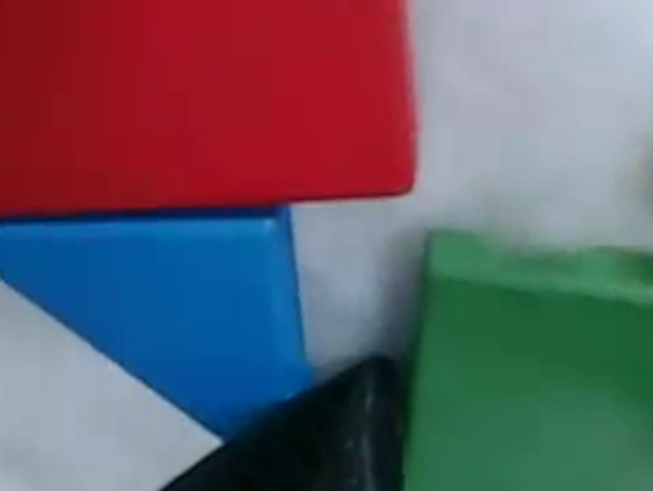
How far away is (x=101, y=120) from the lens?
0.11 m

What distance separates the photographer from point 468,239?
0.12m

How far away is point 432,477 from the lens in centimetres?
12.6

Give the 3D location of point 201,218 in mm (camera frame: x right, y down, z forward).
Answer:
(-13, -3, 112)

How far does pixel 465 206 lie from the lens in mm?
121

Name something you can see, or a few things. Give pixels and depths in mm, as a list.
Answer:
- green square [577,377]: 116 mm

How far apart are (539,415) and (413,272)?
0.02 m

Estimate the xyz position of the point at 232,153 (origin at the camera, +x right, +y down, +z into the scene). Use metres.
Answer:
(-0.009, -0.009, 0.108)

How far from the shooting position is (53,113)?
10.8 cm

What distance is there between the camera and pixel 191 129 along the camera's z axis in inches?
4.22

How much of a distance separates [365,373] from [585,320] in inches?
1.04

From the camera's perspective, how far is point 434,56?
113 mm

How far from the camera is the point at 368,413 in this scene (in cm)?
12.1

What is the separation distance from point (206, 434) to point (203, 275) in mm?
23

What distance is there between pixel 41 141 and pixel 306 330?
0.133ft
